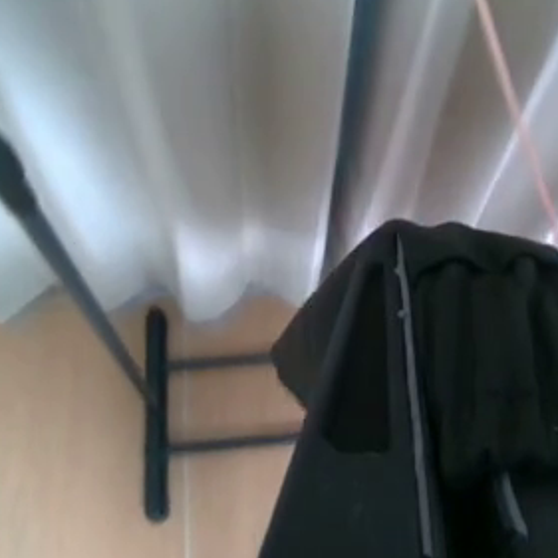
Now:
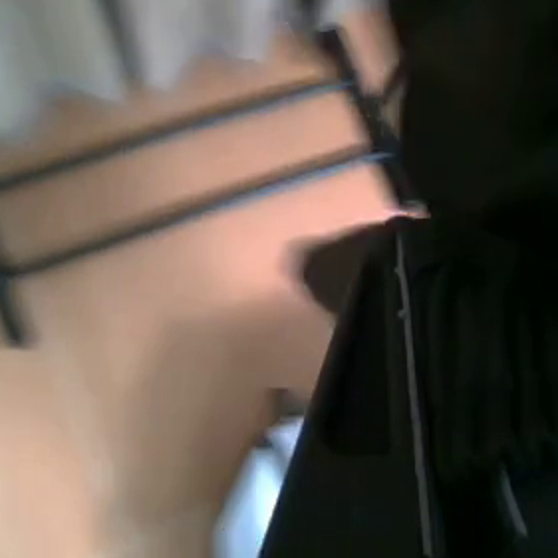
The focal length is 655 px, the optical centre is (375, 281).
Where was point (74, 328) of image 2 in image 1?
[209, 516]
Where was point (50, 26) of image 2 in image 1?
[279, 250]
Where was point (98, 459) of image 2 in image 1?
out of view
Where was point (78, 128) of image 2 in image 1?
[267, 329]
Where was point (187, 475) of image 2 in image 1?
out of view
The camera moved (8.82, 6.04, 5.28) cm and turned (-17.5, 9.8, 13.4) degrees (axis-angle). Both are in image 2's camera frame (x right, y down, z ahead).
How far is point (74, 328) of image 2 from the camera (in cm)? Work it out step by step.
In image 1: (209, 516)
Lens distortion: small
With the camera's turn undone = (209, 516) rotated by (17.5, -9.8, -13.4) degrees = (136, 358)
Disparity in x = 136 − 74 = 62 px
Pixels from centre = 136 − 375 = -239 px
Depth = (focal length × move right − pixels from centre × move ahead) ÷ disparity = (655 × 8.82 − (-239) × 5.28) ÷ 62 = (5777.1 − (-1261.92)) ÷ 62 = 7039.02 ÷ 62 = 113.5 cm
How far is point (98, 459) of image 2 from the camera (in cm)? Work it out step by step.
In image 1: out of view, so can't triangulate
Estimated depth ≈ 106.7 cm
